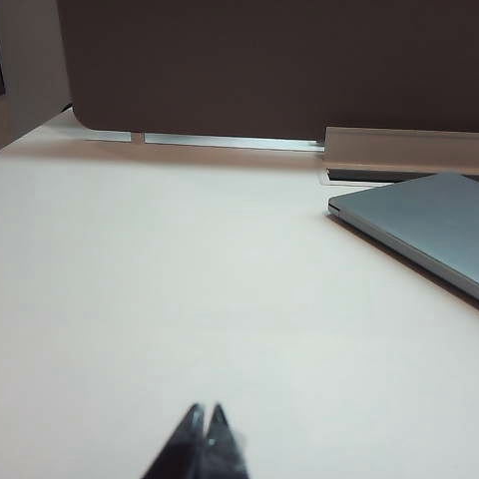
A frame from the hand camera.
(1) How far must I translate sideways so my jaws align with the laptop @ (467, 239)?
Solution: 0.231 m to the right.
(2) How far does the hand need to go straight ahead to be even with the laptop @ (467, 239)?
Solution: 0.351 m.
